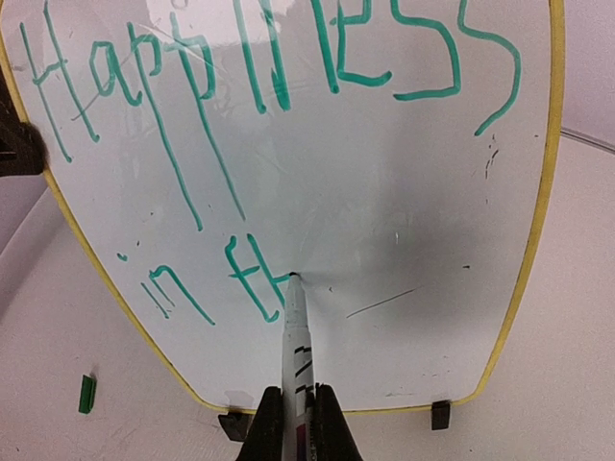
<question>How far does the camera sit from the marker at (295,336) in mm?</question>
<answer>I'd estimate 107 mm.</answer>
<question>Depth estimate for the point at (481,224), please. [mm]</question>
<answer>The depth is 115 mm.</answer>
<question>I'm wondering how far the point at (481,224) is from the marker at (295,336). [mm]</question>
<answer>Estimated: 82 mm.</answer>
